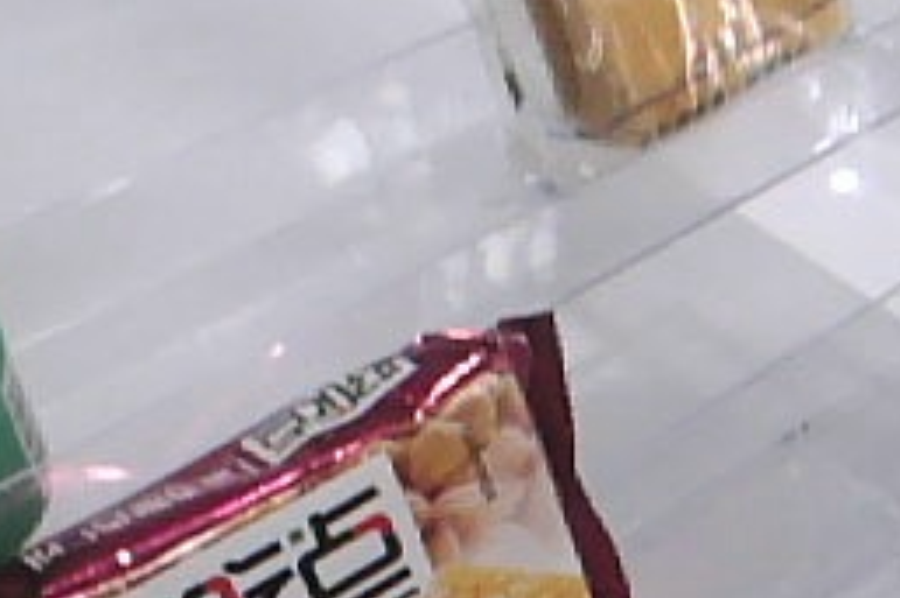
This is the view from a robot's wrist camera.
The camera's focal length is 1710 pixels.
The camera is 0.37 meters above the table.
